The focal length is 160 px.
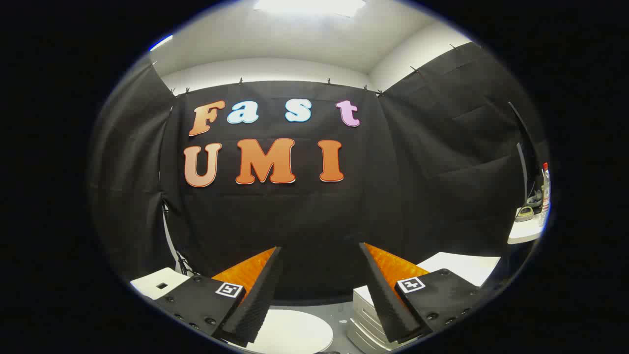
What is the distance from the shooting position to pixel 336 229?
3.568 ft

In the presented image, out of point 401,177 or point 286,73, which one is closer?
point 401,177

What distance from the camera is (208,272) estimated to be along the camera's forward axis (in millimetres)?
894

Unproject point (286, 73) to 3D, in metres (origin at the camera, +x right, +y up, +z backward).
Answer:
(-0.460, 1.762, -1.705)

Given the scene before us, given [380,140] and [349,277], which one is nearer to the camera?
[349,277]

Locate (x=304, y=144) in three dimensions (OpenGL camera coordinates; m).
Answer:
(-0.106, 0.322, -1.117)

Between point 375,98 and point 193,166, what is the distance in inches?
70.29

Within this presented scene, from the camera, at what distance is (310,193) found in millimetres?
1080

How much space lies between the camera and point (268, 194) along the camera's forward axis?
1.015 metres

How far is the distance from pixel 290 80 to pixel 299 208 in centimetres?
133.1

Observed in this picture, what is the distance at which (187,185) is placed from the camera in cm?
89.5

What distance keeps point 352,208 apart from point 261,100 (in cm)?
122.4

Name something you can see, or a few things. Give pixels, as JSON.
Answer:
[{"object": "white lid", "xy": [295, 332]}]

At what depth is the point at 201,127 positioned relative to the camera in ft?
3.103

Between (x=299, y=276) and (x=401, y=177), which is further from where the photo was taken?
(x=401, y=177)

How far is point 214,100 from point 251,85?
1.228 feet

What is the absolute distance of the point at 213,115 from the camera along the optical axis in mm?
980

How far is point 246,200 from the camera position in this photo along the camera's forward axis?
0.978 metres
